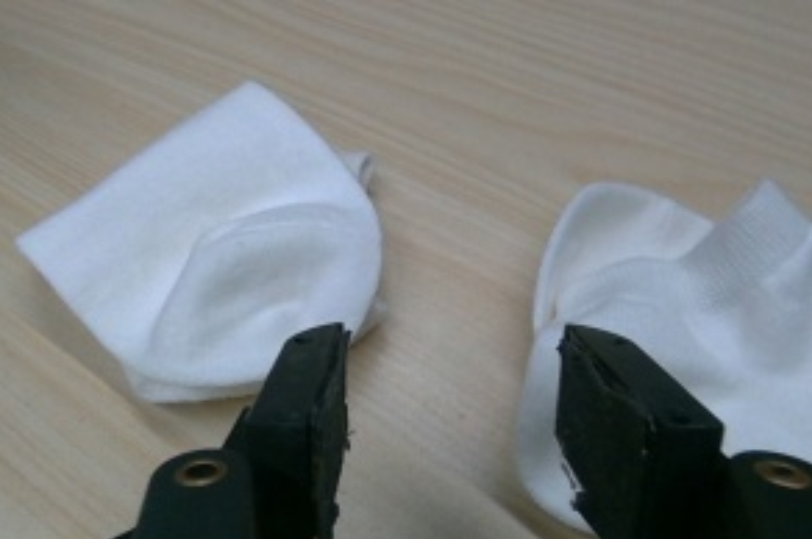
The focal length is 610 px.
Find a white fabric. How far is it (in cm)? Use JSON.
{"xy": [209, 256], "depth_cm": 14.8}
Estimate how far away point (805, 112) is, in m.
0.211
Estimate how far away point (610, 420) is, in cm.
7.8
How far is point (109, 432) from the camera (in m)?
0.144
